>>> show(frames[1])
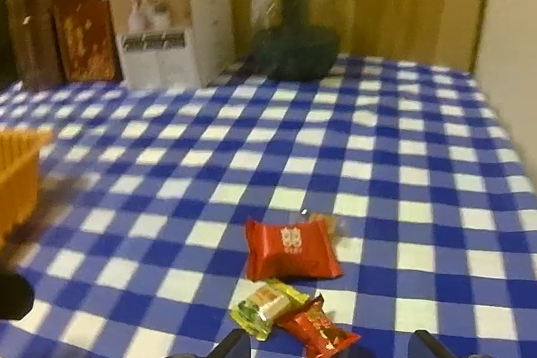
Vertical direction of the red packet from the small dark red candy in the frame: up
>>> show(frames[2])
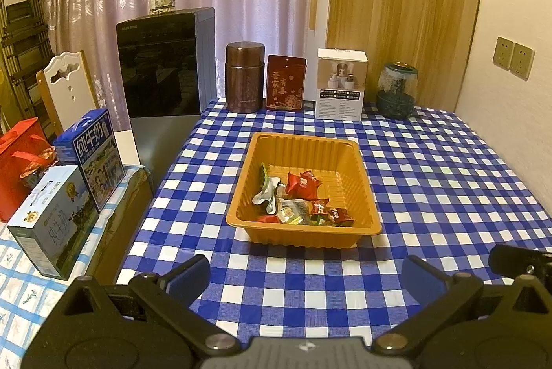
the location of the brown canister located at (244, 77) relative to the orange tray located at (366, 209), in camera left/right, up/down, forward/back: 10.5 inches to the left, 13.4 inches up and 12.6 inches forward
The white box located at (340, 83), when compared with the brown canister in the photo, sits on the right.
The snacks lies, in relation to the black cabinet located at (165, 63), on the right side of it in the image.
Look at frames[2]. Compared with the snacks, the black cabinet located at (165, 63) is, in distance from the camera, farther.
